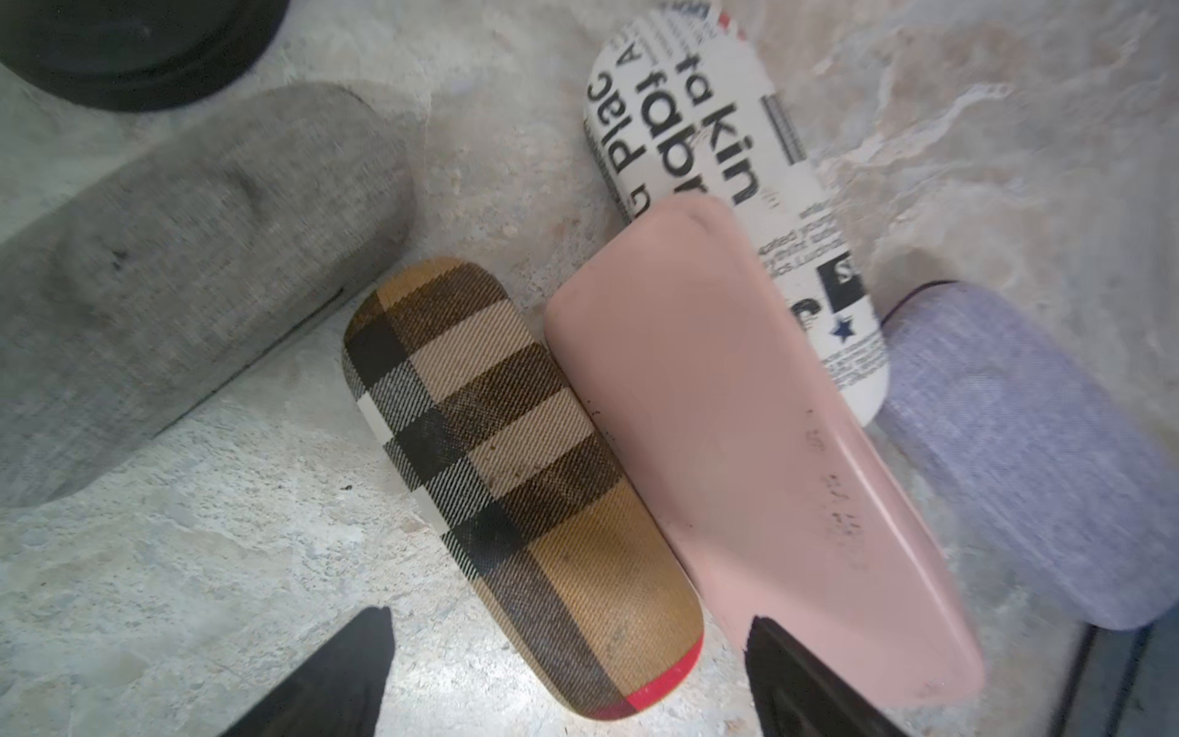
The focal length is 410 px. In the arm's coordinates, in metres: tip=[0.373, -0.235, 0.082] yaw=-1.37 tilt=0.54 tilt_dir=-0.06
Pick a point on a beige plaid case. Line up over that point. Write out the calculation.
Beige plaid case: at (524, 484)
Going straight down, the gripper lands at: (557, 565)
Offset right in the image ≈ -0.011 m
Offset up in the image ≈ 0.024 m
Image right, in the arm's axes = (cos(yaw), sin(yaw)) = (cos(-1.37), sin(-1.37)) = (0.199, -0.980)
Image up, in the arm's axes = (-sin(yaw), cos(yaw)) = (0.980, 0.199)
Move = offset right × image right + offset up × image up = -0.011 × (0.199, -0.980) + 0.024 × (0.980, 0.199) = (0.021, 0.016) m
Target = tip + move = (0.373, -0.235) + (0.021, 0.016) = (0.394, -0.219) m
Length of the move = √(0.021² + 0.016²) = 0.026 m
Lined up already (within 0.02 m)? 0.026 ≥ 0.02, so no
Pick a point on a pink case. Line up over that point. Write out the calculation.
Pink case: at (753, 459)
Going straight down, the gripper lands at: (557, 565)
Offset right in the image ≈ 0.057 m
Offset up in the image ≈ 0.030 m
Image right, in the arm's axes = (cos(yaw), sin(yaw)) = (cos(-1.37), sin(-1.37)) = (0.199, -0.980)
Image up, in the arm's axes = (-sin(yaw), cos(yaw)) = (0.980, 0.199)
Move = offset right × image right + offset up × image up = 0.057 × (0.199, -0.980) + 0.030 × (0.980, 0.199) = (0.041, -0.050) m
Target = tip + move = (0.373, -0.235) + (0.041, -0.050) = (0.414, -0.285) m
Length of the move = √(0.041² + (-0.050)²) = 0.065 m
Lined up already (within 0.02 m)? 0.065 ≥ 0.02, so no
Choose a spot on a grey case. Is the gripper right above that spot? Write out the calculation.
Grey case: at (178, 281)
Going straight down, the gripper lands at: (557, 565)
Offset right in the image ≈ -0.109 m
Offset up in the image ≈ 0.079 m
Image right, in the arm's axes = (cos(yaw), sin(yaw)) = (cos(-1.37), sin(-1.37)) = (0.199, -0.980)
Image up, in the arm's axes = (-sin(yaw), cos(yaw)) = (0.980, 0.199)
Move = offset right × image right + offset up × image up = -0.109 × (0.199, -0.980) + 0.079 × (0.980, 0.199) = (0.056, 0.123) m
Target = tip + move = (0.373, -0.235) + (0.056, 0.123) = (0.429, -0.112) m
Length of the move = √(0.056² + 0.123²) = 0.135 m
Lined up (within 0.02 m)? 0.135 ≥ 0.02, so no
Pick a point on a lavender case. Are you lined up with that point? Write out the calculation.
Lavender case: at (1033, 459)
Going straight down, the gripper lands at: (557, 565)
Offset right in the image ≈ 0.186 m
Offset up in the image ≈ 0.026 m
Image right, in the arm's axes = (cos(yaw), sin(yaw)) = (cos(-1.37), sin(-1.37)) = (0.199, -0.980)
Image up, in the arm's axes = (-sin(yaw), cos(yaw)) = (0.980, 0.199)
Move = offset right × image right + offset up × image up = 0.186 × (0.199, -0.980) + 0.026 × (0.980, 0.199) = (0.062, -0.177) m
Target = tip + move = (0.373, -0.235) + (0.062, -0.177) = (0.435, -0.412) m
Length of the move = √(0.062² + (-0.177)²) = 0.188 m
Lined up (within 0.02 m)? 0.188 ≥ 0.02, so no
